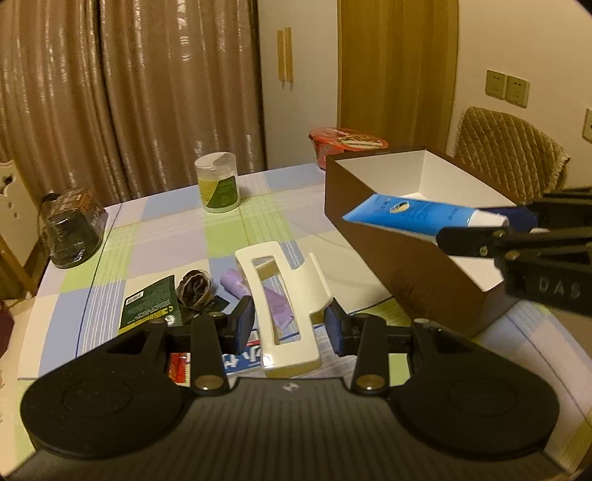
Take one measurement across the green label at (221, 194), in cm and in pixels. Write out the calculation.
True size ≈ 5.3 cm
Endpoints: (219, 180), (223, 207)
Size in pixels = √((223 - 219)² + (207 - 180)²) = 27 px
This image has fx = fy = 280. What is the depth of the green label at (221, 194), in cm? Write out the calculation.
Distance from the camera = focal length · true size / size in pixels = 280 · 5.3 / 27 = 55.0 cm
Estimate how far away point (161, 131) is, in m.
1.285
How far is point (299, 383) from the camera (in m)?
0.061
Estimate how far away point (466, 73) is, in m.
0.701
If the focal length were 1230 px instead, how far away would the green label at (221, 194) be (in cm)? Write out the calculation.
Distance from the camera = focal length · true size / size in pixels = 1230 · 5.3 / 27 = 241.4 cm
